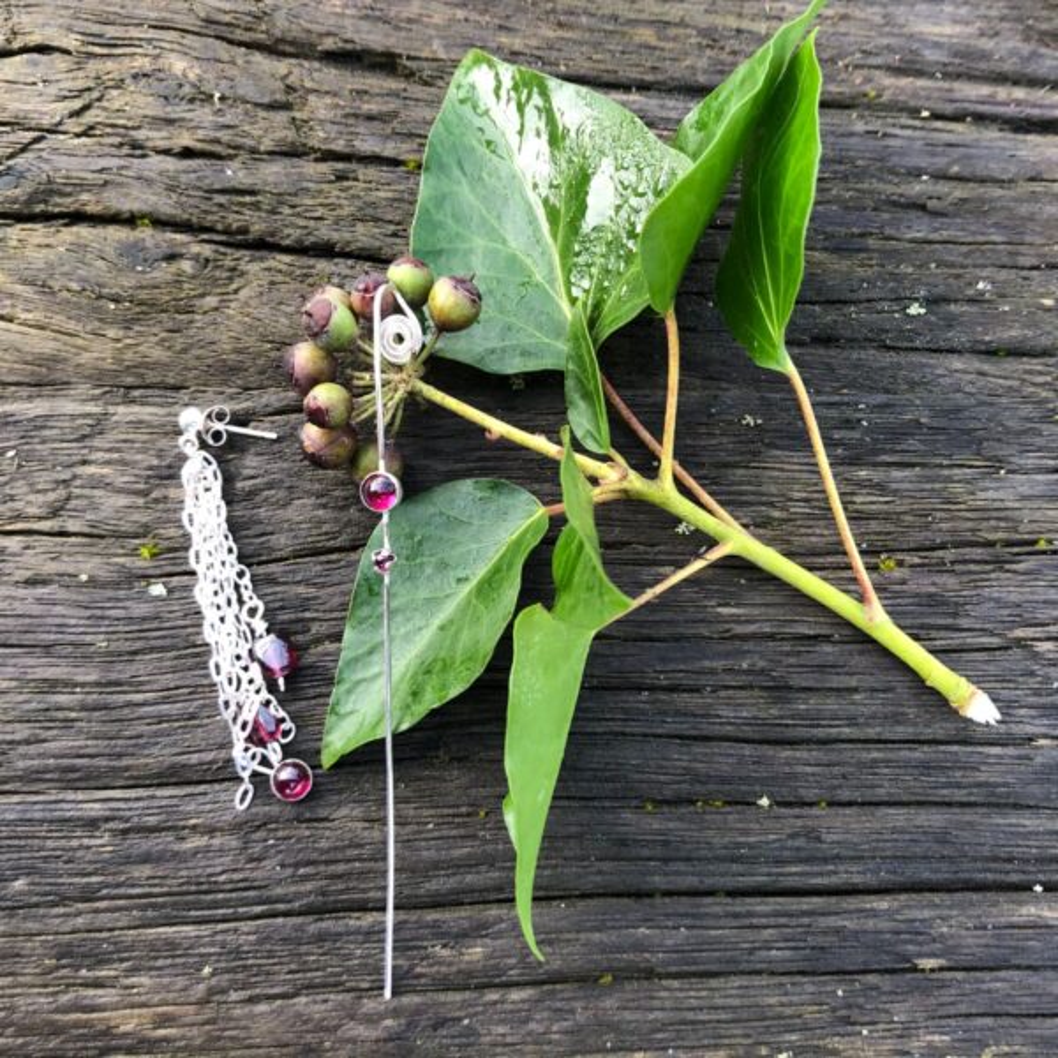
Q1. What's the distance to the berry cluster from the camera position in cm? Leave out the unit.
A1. 23.0

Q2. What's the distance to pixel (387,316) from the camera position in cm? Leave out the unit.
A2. 23.3

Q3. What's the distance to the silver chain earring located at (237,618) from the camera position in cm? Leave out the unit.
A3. 25.2

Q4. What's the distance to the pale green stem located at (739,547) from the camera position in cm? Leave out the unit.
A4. 25.1

